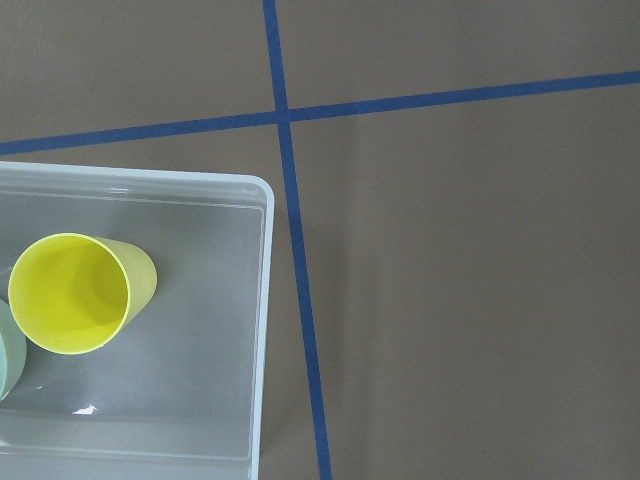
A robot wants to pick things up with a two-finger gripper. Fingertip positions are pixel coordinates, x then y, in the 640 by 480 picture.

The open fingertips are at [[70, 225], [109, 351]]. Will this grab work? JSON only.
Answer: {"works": true}

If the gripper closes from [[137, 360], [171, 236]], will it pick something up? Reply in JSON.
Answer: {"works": false, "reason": "slips"}

